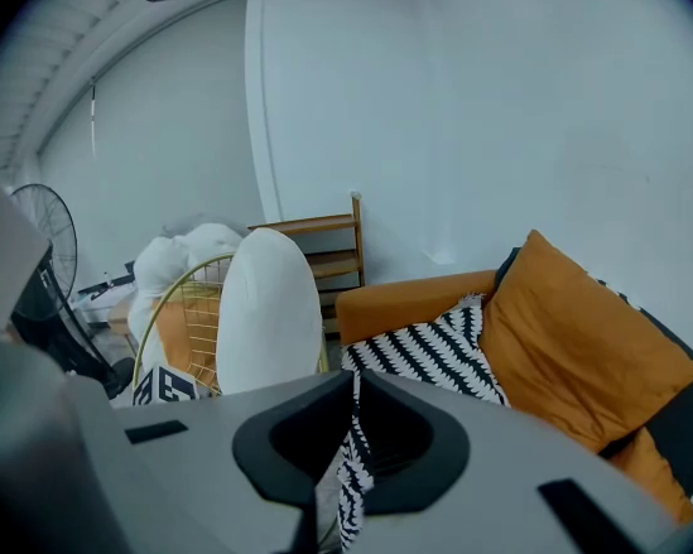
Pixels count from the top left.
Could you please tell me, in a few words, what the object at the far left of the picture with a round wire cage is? A black fan.
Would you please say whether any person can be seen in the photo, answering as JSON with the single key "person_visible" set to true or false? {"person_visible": false}
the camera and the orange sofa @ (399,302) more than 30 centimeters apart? yes
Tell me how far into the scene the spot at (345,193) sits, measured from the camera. 109.0 centimeters
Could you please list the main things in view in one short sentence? There is a sofa with a cushion and a patterned throw, a wire-framed chair, a wooden shelf, a fan and part of the gripper.
